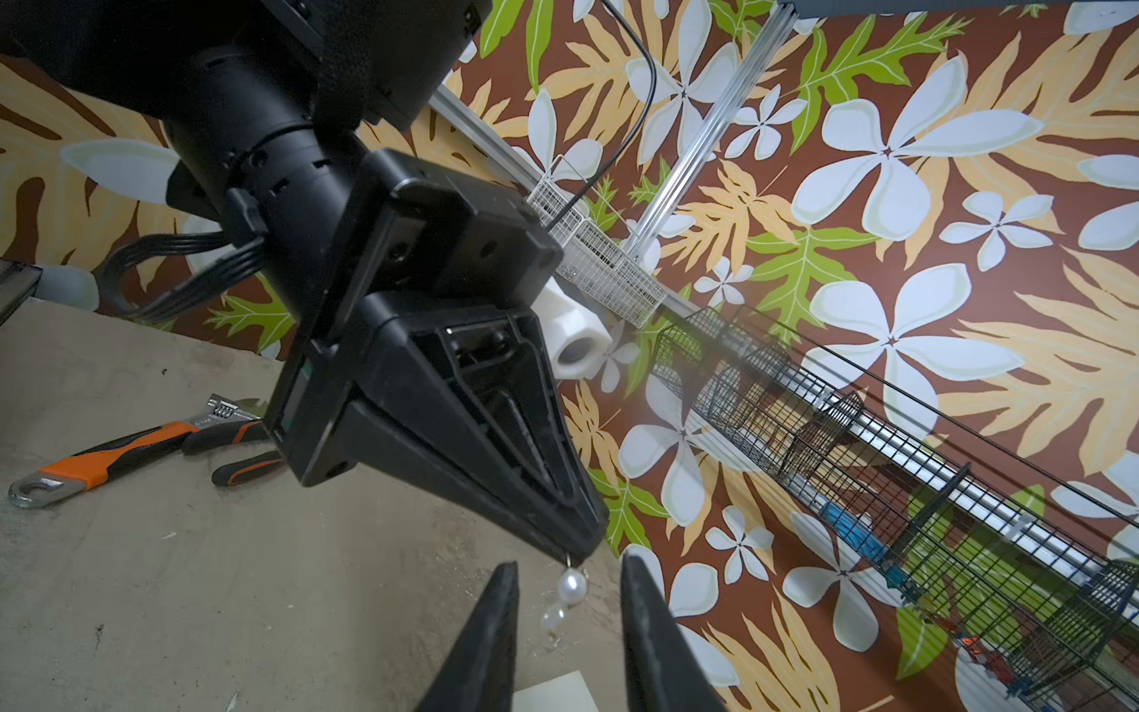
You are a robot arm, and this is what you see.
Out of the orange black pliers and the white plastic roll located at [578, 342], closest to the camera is the white plastic roll.
